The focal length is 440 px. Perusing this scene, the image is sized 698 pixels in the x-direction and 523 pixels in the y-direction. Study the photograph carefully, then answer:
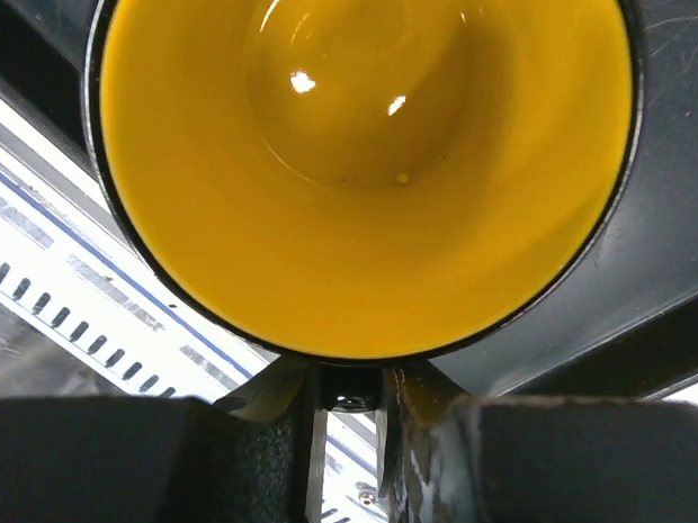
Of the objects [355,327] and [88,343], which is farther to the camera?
[88,343]

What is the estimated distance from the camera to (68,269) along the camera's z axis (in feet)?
0.674

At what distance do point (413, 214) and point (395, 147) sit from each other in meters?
0.030

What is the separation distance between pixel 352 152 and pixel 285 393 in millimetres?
92

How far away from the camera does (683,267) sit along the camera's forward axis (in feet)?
0.531

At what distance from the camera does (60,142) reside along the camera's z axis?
0.148m

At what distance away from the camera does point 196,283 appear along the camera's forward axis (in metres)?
0.087

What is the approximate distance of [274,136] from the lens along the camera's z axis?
144mm

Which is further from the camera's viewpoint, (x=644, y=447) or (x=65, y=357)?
(x=65, y=357)

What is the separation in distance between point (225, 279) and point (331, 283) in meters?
0.025

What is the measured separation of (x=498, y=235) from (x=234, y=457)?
0.251ft

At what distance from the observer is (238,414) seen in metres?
0.066

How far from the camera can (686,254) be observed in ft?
0.524

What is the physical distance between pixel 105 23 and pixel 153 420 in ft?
0.212

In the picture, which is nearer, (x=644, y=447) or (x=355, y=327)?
(x=644, y=447)

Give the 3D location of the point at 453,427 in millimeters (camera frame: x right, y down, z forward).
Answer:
(9, 15, 38)

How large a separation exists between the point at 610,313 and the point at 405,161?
0.350 ft

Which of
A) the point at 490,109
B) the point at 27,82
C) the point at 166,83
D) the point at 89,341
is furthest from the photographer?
the point at 89,341

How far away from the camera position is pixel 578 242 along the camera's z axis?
81 millimetres

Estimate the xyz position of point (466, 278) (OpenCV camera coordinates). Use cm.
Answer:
(2.6, 0.4, 9.7)

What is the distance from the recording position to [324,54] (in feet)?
0.453

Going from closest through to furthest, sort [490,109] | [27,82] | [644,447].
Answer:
[644,447]
[490,109]
[27,82]

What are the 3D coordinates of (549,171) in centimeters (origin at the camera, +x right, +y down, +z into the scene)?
(4.2, -1.9, 9.1)
